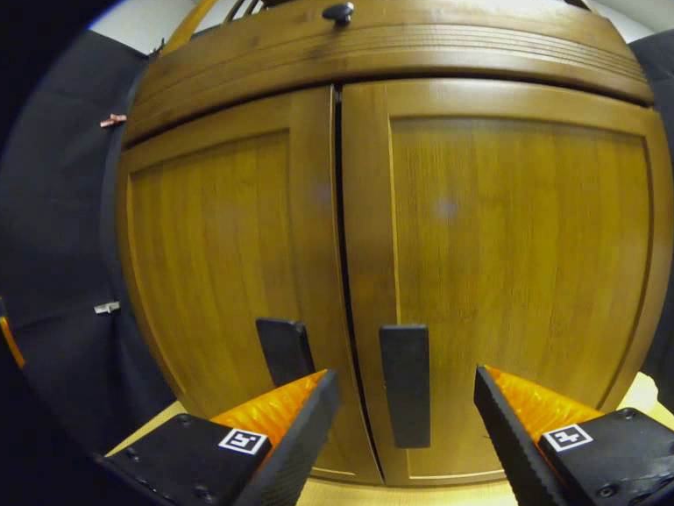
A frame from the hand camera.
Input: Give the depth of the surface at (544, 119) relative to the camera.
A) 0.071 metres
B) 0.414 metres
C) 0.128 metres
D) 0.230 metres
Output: C)
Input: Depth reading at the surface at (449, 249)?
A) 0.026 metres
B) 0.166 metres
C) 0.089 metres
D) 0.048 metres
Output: B)
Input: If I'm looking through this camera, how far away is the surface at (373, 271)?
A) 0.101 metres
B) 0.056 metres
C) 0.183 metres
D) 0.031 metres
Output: C)
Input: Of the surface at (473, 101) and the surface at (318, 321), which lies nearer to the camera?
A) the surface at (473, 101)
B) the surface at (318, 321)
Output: A)
